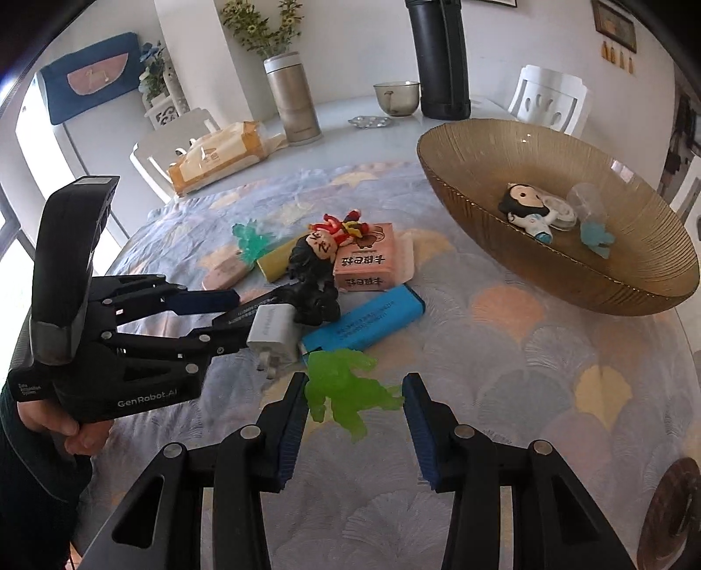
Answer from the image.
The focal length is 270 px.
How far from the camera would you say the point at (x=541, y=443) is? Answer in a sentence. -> I'd say 0.064 m.
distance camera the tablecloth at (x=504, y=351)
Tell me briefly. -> Around 0.142 m.
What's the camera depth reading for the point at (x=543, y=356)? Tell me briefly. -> Around 0.133 m.
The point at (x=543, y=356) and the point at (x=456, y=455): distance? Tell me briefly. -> Around 0.107 m, point to point.
